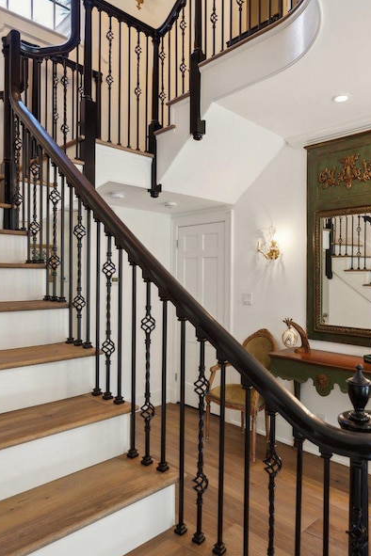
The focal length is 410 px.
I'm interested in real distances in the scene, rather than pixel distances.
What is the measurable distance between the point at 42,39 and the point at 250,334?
3.80 metres

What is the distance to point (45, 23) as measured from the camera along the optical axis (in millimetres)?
4663

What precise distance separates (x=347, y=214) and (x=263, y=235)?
0.92m

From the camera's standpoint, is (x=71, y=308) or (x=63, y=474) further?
(x=71, y=308)

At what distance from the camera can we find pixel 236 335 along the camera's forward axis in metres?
4.37

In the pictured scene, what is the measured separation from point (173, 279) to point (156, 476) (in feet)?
2.46

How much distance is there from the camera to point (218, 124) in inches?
132

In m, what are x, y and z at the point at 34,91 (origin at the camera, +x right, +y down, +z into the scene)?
(-1.30, -1.62, 3.74)

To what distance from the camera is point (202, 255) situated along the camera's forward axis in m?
4.77

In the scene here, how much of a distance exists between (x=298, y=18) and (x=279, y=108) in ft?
2.52

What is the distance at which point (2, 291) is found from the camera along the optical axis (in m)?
2.22

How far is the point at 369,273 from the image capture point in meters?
3.24

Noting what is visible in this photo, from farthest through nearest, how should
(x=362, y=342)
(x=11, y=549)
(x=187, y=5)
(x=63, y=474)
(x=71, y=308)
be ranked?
(x=187, y=5) → (x=362, y=342) → (x=71, y=308) → (x=63, y=474) → (x=11, y=549)

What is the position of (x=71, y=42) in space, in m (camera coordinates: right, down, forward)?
(-0.84, -1.75, 3.20)

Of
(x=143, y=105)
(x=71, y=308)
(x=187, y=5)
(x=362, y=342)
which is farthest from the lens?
(x=143, y=105)

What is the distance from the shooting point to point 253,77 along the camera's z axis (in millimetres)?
2709

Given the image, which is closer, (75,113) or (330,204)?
(330,204)

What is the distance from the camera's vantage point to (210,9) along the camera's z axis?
4.87 m

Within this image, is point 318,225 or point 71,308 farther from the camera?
point 318,225

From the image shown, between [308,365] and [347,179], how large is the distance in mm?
1587

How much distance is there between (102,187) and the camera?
3690 mm

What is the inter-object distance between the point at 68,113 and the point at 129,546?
422cm

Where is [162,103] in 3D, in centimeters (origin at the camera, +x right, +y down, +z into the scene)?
(-20, -161, 387)
